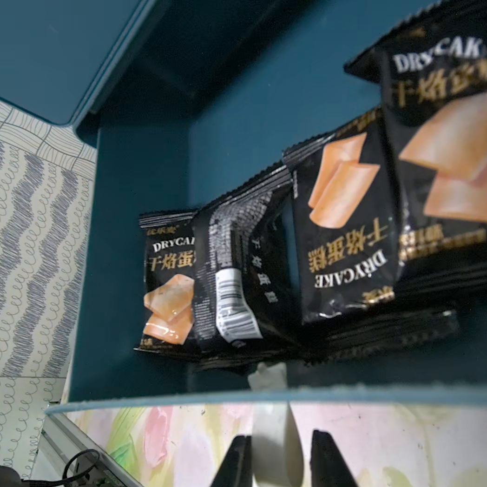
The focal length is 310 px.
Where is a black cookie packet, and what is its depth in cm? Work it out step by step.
Pixel: (343, 204)
Opposite edges: (334, 130), (355, 315)
Size in the image = sqrt((355 - 334)**2 + (315 - 130)**2) = 186 px
Physical size ~ 6.3 cm
Depth = focal length * physical size / size in the image = 310 * 6.3 / 186 = 10.5 cm
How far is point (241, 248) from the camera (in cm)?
11.4
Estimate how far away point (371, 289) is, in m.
0.093
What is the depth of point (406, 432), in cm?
16.1
